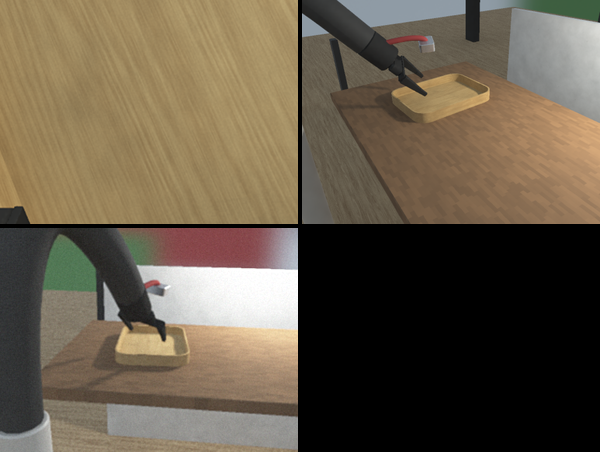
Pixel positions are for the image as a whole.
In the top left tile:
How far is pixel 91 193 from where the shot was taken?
0.175 meters

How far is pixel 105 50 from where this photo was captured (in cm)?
18.0

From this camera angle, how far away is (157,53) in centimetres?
17.3

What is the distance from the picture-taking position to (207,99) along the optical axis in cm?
16.6

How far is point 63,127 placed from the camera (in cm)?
18.1

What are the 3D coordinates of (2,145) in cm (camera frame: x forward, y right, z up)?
(18.8, -5.8, -1.4)

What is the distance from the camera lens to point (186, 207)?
0.535ft

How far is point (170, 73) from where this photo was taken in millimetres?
171

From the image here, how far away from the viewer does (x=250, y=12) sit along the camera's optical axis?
0.164 m

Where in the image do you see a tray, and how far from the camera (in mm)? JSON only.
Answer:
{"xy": [239, 124], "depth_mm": 161}

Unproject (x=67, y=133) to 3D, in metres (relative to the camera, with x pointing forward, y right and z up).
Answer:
(0.181, -0.031, -0.009)
